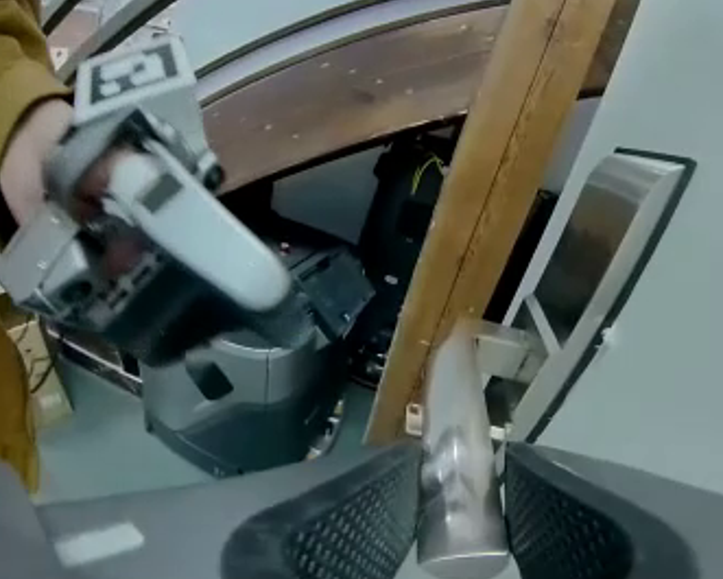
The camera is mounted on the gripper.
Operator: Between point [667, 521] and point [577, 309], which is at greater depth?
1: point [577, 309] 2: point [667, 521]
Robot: 1
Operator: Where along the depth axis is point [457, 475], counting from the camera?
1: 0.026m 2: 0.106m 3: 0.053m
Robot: 2
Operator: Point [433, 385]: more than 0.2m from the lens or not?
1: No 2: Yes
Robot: 1
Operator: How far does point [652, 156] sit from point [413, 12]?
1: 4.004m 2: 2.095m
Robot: 2
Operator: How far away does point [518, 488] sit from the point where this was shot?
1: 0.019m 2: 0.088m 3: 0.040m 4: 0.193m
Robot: 2
